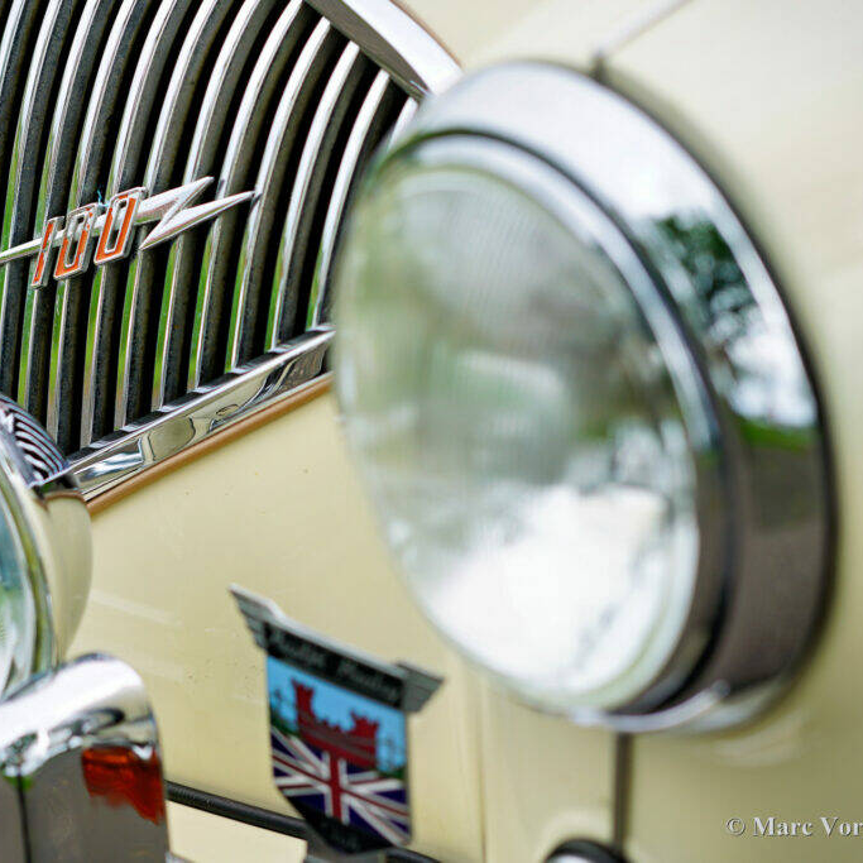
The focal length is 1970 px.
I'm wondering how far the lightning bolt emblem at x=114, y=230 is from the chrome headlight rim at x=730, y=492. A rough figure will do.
15 inches
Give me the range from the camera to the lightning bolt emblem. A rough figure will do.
33 inches
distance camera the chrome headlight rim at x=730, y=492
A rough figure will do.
21 inches
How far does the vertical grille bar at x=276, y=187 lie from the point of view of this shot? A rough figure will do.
31 inches
